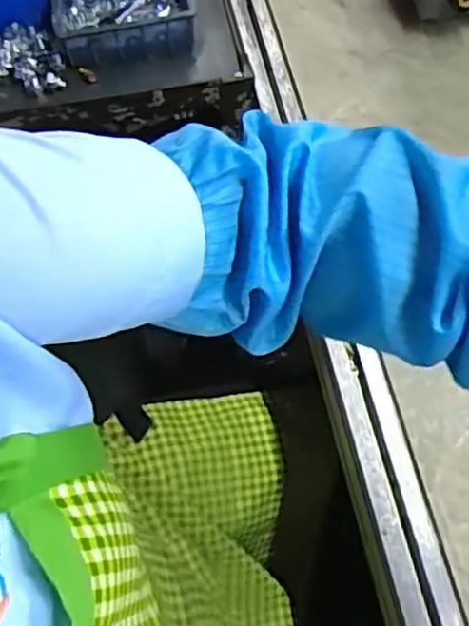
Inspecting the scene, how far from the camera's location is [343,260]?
311 millimetres

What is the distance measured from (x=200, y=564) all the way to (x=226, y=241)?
39.0cm

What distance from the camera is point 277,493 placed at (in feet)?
2.425

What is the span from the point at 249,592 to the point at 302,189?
1.572 ft

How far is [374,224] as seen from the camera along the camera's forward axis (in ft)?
0.938

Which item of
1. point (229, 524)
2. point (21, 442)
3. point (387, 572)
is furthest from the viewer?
point (229, 524)

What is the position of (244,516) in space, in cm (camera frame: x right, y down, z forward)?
(1.0, 19.2, 70.2)

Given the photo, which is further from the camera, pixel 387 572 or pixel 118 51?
pixel 118 51

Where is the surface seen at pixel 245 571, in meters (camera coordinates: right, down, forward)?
(0.011, 0.234, 0.679)

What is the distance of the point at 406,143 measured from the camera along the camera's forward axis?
28.9 centimetres

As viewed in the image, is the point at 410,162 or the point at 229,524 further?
the point at 229,524

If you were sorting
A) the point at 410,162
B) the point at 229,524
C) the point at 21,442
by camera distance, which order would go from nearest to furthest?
the point at 21,442 → the point at 410,162 → the point at 229,524

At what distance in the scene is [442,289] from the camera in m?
0.273

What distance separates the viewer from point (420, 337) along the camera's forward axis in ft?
0.964

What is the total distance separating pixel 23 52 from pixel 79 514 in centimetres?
55.5

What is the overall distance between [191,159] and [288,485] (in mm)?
533

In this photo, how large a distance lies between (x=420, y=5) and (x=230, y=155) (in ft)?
1.644

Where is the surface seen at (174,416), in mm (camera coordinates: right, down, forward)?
(-58, 98, 698)

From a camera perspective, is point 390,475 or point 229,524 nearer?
point 390,475

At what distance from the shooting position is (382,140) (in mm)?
299

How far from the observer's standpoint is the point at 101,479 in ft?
1.054

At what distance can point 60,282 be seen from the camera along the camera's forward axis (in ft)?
0.883

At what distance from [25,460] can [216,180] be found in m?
0.138
